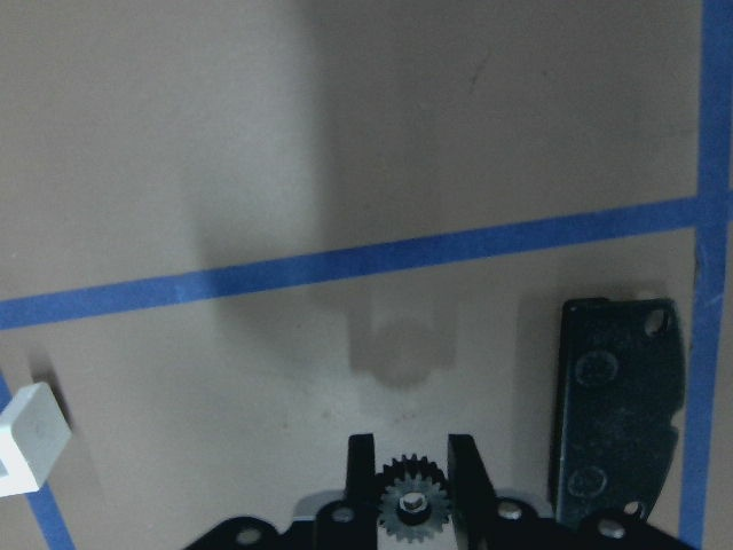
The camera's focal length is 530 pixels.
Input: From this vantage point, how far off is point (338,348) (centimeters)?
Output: 18.0
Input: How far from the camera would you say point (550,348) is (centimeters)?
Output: 18.2
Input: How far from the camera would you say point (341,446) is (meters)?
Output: 0.192
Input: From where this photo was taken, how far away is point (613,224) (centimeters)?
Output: 16.9
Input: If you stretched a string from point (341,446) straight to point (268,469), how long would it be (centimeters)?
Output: 2.9
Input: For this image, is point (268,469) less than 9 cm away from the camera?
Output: Nope.
